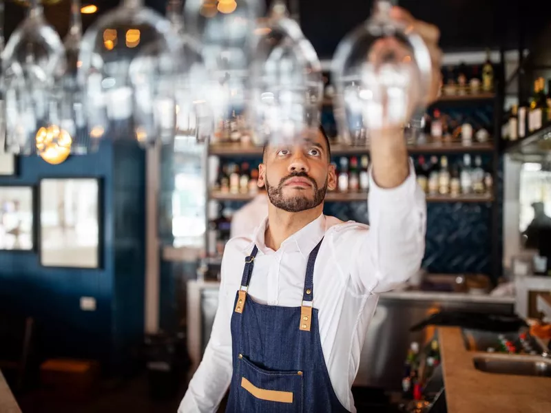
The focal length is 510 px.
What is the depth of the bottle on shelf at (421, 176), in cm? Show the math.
Opposite edges: (421, 154), (425, 192)
Real size ≈ 36.1 cm
Size in pixels = √((425 − 421)² + (192 − 154)²) = 38 px
Depth = focal length × real size ÷ size in pixels = 510 × 36.1 ÷ 38 = 484.5 cm
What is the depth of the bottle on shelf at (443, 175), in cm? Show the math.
Opposite edges: (445, 155), (443, 194)
Real size ≈ 35.8 cm
Size in pixels = √((445 − 443)² + (194 − 155)²) = 39 px
Depth = focal length × real size ÷ size in pixels = 510 × 35.8 ÷ 39 = 468.2 cm
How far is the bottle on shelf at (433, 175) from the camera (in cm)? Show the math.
Opposite edges: (433, 155), (433, 194)
Real size ≈ 36.8 cm
Size in pixels = 194 − 155 = 39 px
Depth = focal length × real size ÷ size in pixels = 510 × 36.8 ÷ 39 = 481.2 cm
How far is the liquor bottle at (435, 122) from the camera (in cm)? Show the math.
Opposite edges: (436, 108), (436, 140)
Real size ≈ 29.6 cm
Size in pixels = 140 − 108 = 32 px
Depth = focal length × real size ÷ size in pixels = 510 × 29.6 ÷ 32 = 471.8 cm
